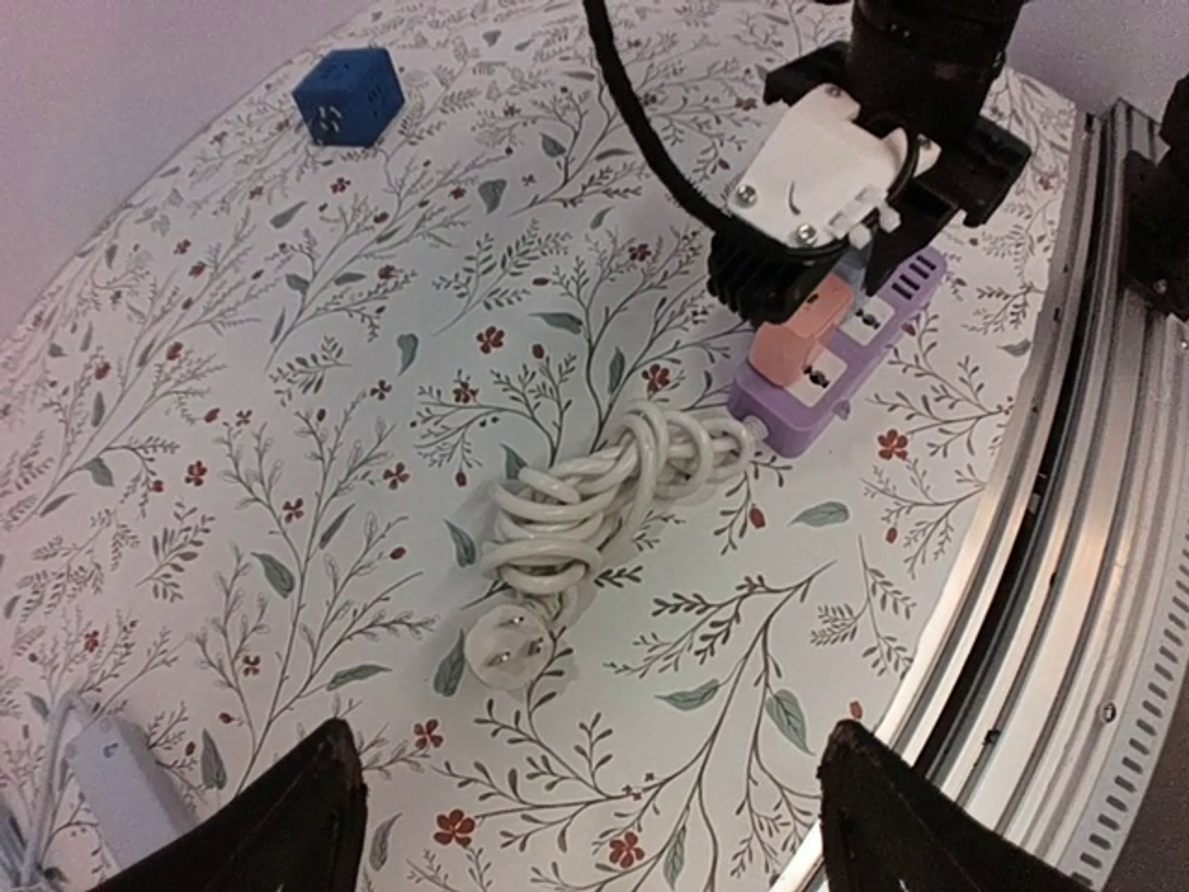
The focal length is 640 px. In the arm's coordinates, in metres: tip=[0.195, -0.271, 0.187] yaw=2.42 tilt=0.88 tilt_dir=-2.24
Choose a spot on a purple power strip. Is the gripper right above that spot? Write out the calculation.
Purple power strip: at (799, 409)
Where the gripper would land: (615, 737)
Offset right in the image: about 0.089 m
Offset up in the image: about 0.144 m
Image right, in the arm's axes = (cos(yaw), sin(yaw)) = (cos(2.42), sin(2.42)) = (-0.751, 0.661)
Image up, in the arm's axes = (-sin(yaw), cos(yaw)) = (-0.661, -0.751)
Move = offset right * image right + offset up * image up = 0.089 * (-0.751, 0.661) + 0.144 * (-0.661, -0.751) = (-0.162, -0.049) m
New position = tip + move = (0.195, -0.271) + (-0.162, -0.049) = (0.033, -0.320) m
Distance to move = sqrt((-0.162)^2 + (-0.049)^2) = 0.169 m
Lined up (within 0.02 m)? 0.169 >= 0.02, so no
